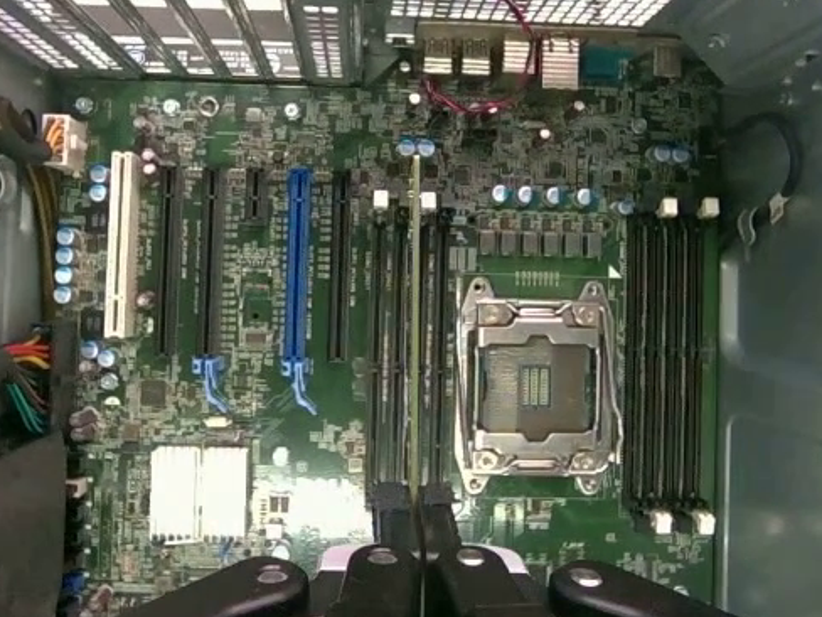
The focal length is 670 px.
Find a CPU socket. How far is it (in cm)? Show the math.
Pixel: (536, 388)
Edges: (538, 300), (538, 474)
Size in pixels = 474 - 300 = 174 px
Physical size ≈ 8.2 cm
Distance from the camera = focal length × physical size / size in pixels = 670 × 8.2 / 174 = 31.6 cm
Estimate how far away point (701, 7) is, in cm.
25.6
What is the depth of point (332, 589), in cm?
9.7
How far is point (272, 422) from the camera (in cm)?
31.6
